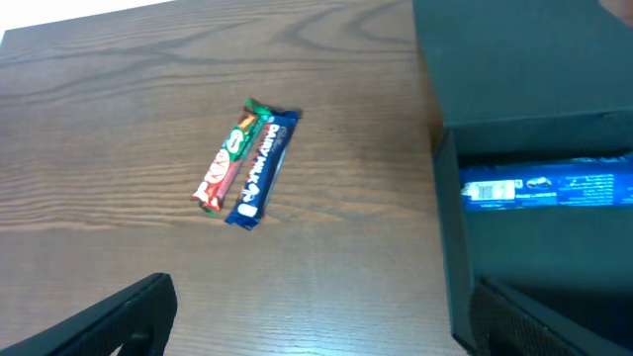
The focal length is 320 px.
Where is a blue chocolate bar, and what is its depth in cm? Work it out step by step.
Position in the image: (579, 182)
Endpoints: (546, 162), (549, 205)
Apparent span = √((549 − 546)² + (205 − 162)²) = 43 px
True span ≈ 3.8 cm
Depth = focal length × true span ÷ apparent span = 320 × 3.8 ÷ 43 = 28.3 cm
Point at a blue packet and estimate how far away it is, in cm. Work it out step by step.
Position in the image: (244, 217)
Endpoints: (240, 225), (288, 111)
Apparent span = √((288 − 240)² + (225 − 111)²) = 124 px
True span ≈ 14.2 cm
Depth = focal length × true span ÷ apparent span = 320 × 14.2 ÷ 124 = 36.6 cm
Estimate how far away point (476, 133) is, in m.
0.28
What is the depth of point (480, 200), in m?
0.29
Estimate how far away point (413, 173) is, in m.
0.35
